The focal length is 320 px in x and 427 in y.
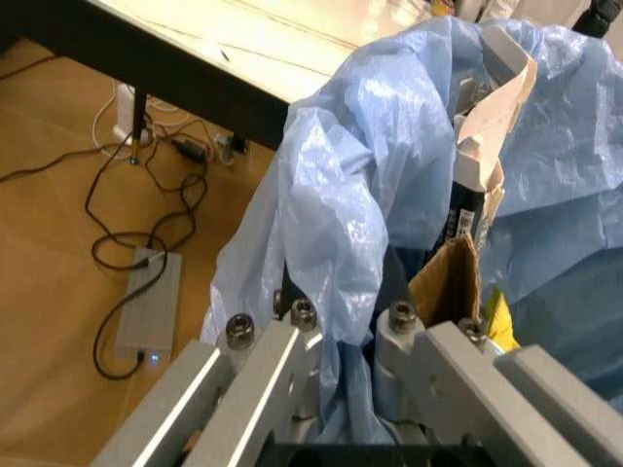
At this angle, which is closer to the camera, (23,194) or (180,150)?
(23,194)

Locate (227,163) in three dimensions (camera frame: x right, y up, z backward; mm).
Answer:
(-351, 225, -1353)

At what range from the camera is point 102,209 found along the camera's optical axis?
3.302 ft

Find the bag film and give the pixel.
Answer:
[341,244]

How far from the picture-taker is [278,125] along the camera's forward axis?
0.26 meters

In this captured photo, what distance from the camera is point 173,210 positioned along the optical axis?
1122mm

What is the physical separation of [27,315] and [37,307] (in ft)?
0.07

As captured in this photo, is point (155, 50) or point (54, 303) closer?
point (155, 50)

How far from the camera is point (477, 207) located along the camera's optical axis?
0.15 metres

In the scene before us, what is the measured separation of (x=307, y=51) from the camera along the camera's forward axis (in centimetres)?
28.9

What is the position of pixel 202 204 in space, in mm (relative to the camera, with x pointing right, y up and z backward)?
(-402, 83, -1193)

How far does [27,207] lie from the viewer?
0.91 metres

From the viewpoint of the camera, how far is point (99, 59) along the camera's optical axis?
0.24 m

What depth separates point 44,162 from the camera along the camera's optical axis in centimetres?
100.5

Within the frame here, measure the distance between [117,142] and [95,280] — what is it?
46.7 centimetres

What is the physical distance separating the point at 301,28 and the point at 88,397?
31.46 inches

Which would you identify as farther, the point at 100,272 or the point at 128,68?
the point at 100,272

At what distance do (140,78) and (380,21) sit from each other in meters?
0.35
